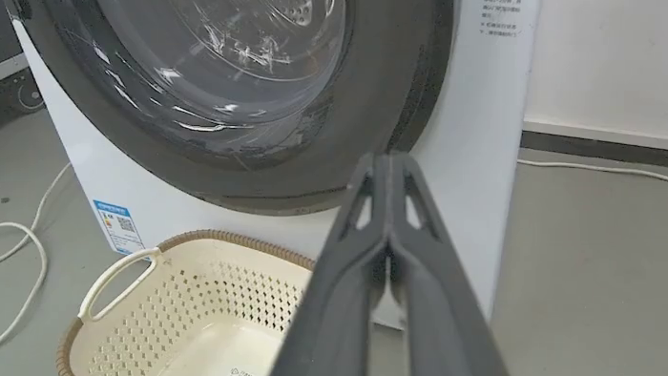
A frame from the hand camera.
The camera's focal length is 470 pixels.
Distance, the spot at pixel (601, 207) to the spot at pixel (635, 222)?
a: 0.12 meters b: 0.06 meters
b: 0.06 meters
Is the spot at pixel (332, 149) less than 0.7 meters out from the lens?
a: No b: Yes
b: Yes
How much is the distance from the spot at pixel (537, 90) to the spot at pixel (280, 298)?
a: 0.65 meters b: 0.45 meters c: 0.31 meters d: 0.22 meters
a: 0.65 meters
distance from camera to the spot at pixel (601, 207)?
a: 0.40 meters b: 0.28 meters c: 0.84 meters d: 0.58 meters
c: 0.84 meters
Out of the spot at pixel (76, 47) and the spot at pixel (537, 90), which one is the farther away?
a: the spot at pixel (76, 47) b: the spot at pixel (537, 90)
b: the spot at pixel (537, 90)
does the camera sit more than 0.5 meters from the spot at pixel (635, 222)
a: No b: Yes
b: Yes
